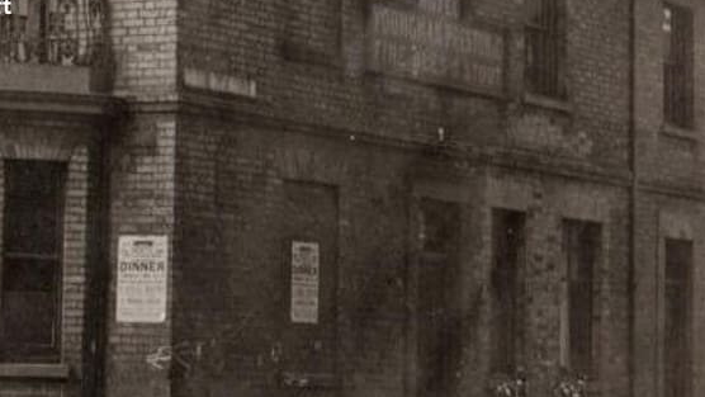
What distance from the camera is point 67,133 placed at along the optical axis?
53.4 feet

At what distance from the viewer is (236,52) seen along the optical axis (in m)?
16.9

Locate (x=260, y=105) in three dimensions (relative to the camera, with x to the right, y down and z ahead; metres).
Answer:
(-0.95, -0.95, 17.15)

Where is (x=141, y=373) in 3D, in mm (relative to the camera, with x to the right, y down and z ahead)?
(-2036, 1688, 16097)

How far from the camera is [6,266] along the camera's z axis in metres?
16.3

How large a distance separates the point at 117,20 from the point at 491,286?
6580 mm

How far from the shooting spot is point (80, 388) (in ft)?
52.9

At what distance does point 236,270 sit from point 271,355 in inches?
40.5

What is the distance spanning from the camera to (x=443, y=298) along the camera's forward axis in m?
20.1

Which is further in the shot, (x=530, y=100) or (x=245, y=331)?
(x=530, y=100)

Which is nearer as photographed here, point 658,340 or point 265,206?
point 265,206

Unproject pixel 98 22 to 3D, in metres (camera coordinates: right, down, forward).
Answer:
(-2.50, -1.73, 16.44)

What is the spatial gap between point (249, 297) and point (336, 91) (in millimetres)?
2666

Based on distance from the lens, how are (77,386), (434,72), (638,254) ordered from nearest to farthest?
(77,386) < (434,72) < (638,254)

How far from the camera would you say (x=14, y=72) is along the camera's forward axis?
1609 cm

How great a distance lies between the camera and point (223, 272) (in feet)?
54.6

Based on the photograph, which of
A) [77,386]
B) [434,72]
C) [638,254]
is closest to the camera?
[77,386]

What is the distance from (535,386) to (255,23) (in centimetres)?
680

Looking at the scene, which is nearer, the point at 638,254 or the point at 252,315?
the point at 252,315

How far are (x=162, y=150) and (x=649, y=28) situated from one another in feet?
32.3

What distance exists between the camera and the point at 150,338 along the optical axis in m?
16.1

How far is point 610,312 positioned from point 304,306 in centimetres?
643

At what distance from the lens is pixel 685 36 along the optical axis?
80.6 feet
